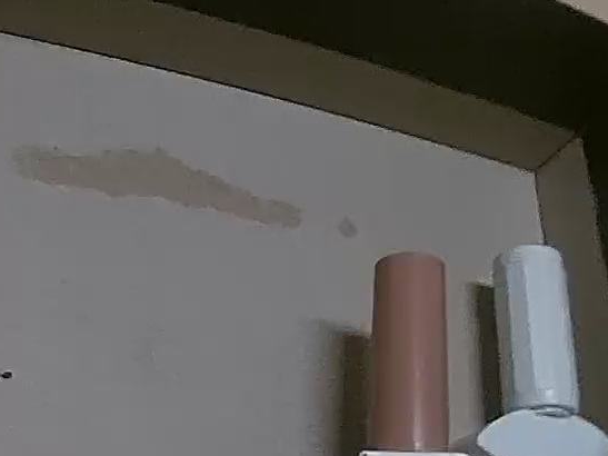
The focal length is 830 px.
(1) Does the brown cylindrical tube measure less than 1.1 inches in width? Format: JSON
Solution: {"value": true}
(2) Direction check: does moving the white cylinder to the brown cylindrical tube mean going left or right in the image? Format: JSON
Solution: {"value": "left"}
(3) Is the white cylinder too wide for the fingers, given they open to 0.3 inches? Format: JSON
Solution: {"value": true}
